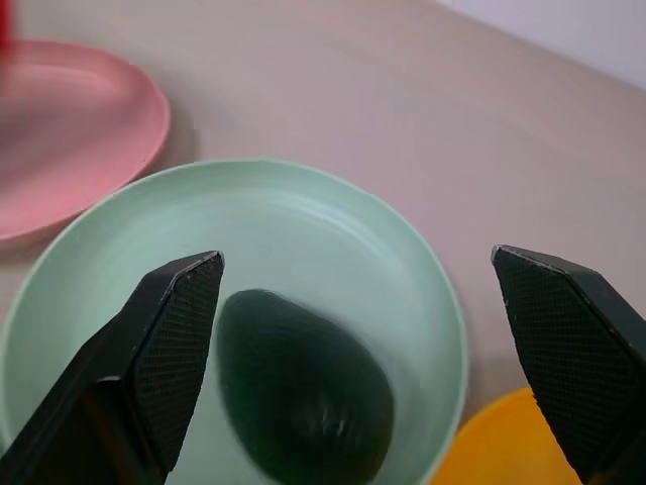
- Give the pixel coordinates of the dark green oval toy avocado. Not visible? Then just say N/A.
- (303, 394)
